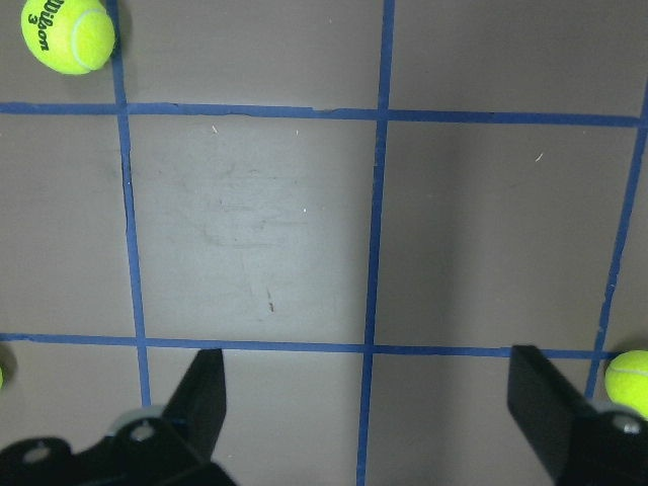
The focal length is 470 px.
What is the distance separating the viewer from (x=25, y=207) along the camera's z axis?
1.490 feet

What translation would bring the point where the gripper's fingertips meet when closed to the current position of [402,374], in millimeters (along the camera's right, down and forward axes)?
(63, 102, 343)

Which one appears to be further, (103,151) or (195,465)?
(103,151)

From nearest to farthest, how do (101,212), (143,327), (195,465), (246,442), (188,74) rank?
(195,465), (188,74), (101,212), (143,327), (246,442)

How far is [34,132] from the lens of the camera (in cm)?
43.4

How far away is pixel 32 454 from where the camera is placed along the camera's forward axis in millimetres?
90

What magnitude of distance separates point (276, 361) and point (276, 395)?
0.041 meters

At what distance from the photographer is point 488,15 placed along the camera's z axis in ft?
1.321

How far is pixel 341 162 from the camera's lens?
17.31 inches

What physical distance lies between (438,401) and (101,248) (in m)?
0.382

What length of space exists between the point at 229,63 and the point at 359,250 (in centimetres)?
20.9

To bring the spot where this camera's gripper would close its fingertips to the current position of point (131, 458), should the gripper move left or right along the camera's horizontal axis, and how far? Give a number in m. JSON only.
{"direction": "left", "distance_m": 0.050}

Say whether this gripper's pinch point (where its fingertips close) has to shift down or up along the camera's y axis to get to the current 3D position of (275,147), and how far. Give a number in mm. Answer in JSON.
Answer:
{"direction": "up", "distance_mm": 125}

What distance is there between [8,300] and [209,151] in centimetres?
26.4

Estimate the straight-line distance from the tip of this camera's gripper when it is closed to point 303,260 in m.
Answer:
0.311

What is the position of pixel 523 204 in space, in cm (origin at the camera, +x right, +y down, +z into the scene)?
(18.2, -3.5, 44.9)

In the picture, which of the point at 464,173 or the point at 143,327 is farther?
the point at 143,327

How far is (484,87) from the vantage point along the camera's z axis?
16.51 inches

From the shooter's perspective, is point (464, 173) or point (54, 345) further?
point (54, 345)

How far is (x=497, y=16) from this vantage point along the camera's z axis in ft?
1.322

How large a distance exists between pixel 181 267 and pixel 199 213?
0.060m

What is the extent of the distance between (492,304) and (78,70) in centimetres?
43.1

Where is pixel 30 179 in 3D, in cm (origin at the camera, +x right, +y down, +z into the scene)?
(-28.5, -5.8, 44.7)

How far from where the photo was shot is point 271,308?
48.2 centimetres

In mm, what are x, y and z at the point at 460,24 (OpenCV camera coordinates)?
(109, -185, 405)

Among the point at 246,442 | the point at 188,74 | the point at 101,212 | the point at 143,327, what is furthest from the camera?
the point at 246,442

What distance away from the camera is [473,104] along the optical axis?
0.424 m
